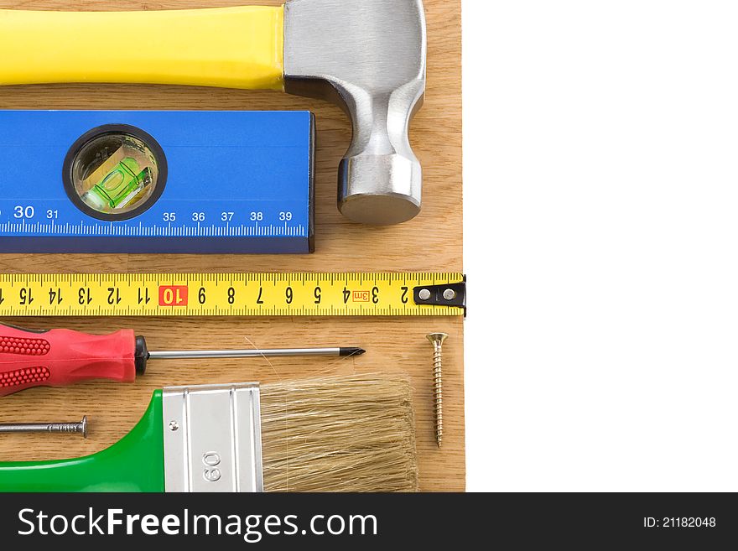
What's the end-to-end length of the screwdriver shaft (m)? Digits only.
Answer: 0.077
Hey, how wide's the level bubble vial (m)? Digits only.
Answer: 0.036
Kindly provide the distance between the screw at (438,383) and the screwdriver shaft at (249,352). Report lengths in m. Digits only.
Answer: 0.068
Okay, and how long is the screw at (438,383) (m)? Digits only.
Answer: 0.041
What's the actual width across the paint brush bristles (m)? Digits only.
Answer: 0.051
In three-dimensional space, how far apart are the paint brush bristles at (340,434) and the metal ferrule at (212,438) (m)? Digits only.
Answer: 0.042
